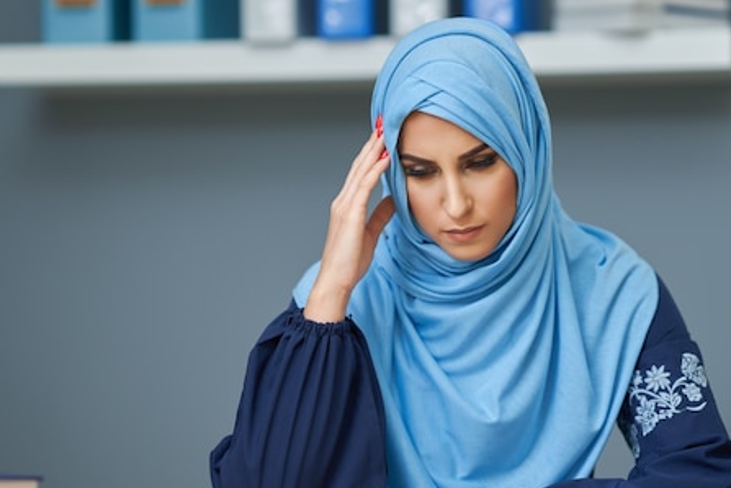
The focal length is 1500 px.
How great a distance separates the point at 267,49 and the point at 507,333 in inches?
48.3

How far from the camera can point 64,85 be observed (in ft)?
10.4

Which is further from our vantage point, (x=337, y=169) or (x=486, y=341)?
(x=337, y=169)

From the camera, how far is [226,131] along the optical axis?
3.29 metres

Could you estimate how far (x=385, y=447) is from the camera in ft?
6.36

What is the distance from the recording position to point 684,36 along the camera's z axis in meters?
2.92

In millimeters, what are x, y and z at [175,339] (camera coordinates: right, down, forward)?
(-417, 210, 3296)

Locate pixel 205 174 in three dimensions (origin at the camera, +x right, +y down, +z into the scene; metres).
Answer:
(-0.35, -0.15, 3.29)

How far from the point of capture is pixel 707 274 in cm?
313

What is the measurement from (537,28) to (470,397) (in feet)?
4.27

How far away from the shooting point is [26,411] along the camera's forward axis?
3334 millimetres

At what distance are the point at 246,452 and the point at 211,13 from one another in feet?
4.79

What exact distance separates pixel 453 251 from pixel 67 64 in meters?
1.39

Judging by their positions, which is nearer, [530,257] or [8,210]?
[530,257]

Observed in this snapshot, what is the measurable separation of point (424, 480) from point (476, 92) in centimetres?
50

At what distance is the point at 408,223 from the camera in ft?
6.59

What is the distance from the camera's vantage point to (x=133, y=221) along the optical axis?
3.31 metres

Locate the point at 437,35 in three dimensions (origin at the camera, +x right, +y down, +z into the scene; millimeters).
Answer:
(96, -279, 2013)

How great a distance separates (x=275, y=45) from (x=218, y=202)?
431mm

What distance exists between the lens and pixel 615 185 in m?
3.16
